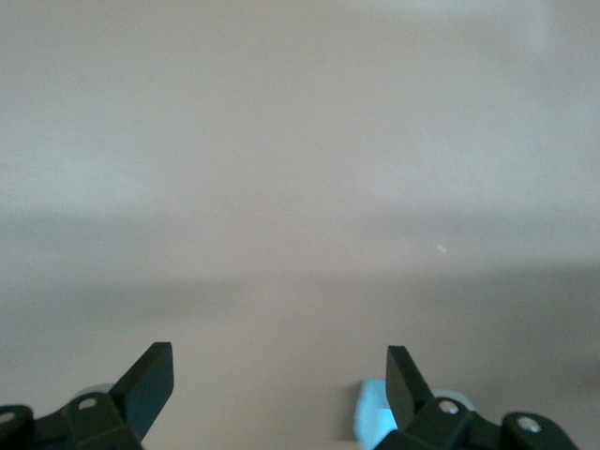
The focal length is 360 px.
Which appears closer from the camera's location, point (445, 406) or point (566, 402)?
point (445, 406)

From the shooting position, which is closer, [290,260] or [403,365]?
[403,365]

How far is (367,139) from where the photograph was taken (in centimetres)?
36.7

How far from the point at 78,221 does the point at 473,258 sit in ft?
1.335

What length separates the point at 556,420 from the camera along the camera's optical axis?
406 millimetres

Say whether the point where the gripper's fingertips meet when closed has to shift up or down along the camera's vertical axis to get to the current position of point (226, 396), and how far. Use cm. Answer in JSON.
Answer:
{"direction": "down", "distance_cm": 11.4}

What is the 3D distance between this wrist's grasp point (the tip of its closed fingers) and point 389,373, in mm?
49

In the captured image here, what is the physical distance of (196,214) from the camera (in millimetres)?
363

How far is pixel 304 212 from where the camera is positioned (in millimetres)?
370

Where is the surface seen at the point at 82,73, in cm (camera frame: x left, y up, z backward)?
(21.2, 14.9, -34.5)

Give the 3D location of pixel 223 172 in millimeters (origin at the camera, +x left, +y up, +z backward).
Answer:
(79, 56, -362)

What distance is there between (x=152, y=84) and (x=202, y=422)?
0.348m

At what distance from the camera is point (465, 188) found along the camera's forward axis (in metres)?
0.378

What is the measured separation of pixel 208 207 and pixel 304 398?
226 mm

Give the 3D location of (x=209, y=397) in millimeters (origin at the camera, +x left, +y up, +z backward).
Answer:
(98, -178, -380)

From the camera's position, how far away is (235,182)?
36.3 centimetres

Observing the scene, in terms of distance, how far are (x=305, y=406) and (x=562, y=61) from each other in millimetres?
451

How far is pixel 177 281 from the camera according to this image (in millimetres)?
368

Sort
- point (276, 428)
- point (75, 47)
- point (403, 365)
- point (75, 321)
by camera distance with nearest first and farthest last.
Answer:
point (403, 365) < point (75, 47) < point (75, 321) < point (276, 428)

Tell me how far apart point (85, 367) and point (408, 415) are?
36.7cm

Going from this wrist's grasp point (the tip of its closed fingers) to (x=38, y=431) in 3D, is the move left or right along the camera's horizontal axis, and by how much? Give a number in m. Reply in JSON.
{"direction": "left", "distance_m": 0.063}

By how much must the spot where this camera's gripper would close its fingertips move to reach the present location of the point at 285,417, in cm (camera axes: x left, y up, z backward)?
(0.8, -14.0, -22.3)

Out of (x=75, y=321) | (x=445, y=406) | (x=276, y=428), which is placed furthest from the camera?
(x=276, y=428)

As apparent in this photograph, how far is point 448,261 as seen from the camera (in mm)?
383

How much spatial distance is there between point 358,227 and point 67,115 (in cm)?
30.6

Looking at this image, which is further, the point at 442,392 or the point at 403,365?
the point at 442,392

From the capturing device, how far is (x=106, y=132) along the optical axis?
351 millimetres
